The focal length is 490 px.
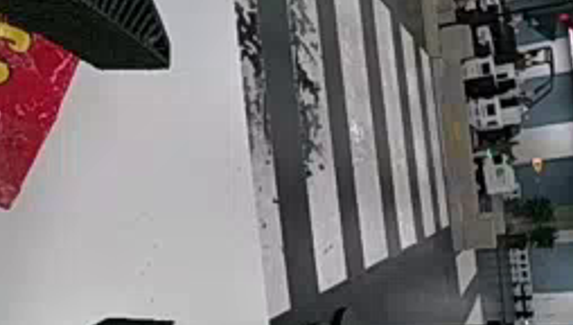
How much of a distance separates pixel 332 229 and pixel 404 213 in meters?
1.679

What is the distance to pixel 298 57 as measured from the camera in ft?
9.012

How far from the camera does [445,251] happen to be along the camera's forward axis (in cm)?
574.2

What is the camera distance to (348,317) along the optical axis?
2826 mm

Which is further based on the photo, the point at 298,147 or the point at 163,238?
the point at 298,147

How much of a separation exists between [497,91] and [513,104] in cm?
61.8

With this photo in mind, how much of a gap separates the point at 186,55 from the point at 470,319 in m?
7.194

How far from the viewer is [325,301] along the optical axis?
2.620 meters

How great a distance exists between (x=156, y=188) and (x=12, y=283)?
0.175 metres

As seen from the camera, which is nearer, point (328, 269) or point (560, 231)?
point (328, 269)

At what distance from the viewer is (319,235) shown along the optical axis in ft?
8.764

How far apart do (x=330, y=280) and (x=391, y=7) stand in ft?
10.236

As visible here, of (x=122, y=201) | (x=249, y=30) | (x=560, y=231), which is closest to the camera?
(x=122, y=201)

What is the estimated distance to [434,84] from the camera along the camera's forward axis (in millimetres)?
6365

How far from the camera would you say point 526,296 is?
13.412m

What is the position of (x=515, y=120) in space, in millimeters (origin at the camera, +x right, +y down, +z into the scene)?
(4491, -829, 9184)

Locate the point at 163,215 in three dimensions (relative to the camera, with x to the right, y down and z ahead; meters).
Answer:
(-0.129, 0.058, 0.542)

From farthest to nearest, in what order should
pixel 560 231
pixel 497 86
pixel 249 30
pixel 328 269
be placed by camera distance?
pixel 560 231 → pixel 497 86 → pixel 328 269 → pixel 249 30

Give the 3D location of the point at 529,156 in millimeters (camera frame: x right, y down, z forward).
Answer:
(7264, -185, 13917)

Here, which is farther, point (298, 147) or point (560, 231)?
point (560, 231)

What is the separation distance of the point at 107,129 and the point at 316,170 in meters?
2.278

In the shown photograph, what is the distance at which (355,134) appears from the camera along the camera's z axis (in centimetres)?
338.4

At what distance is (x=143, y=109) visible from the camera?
54.2cm
